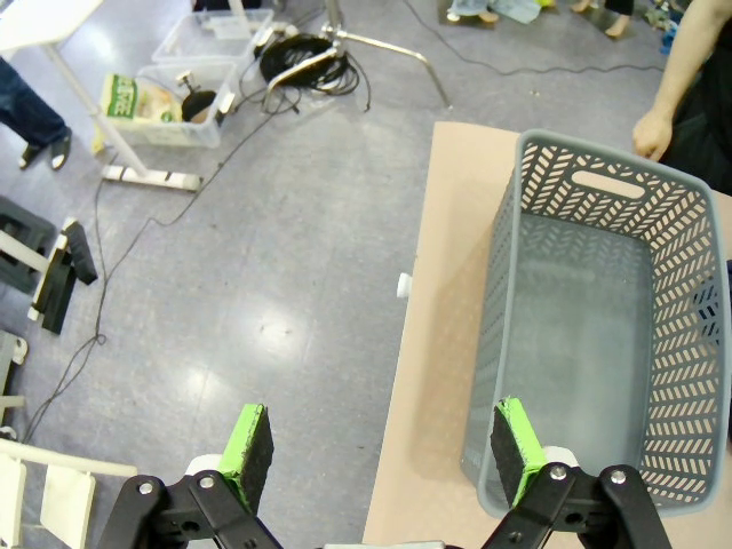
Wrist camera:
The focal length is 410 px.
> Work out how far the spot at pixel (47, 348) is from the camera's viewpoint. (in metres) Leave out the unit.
1.339
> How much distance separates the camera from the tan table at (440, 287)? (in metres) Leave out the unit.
0.412
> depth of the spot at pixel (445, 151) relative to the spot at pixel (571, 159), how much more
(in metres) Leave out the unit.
0.129
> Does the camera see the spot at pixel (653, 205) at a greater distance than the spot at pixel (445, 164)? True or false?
False.
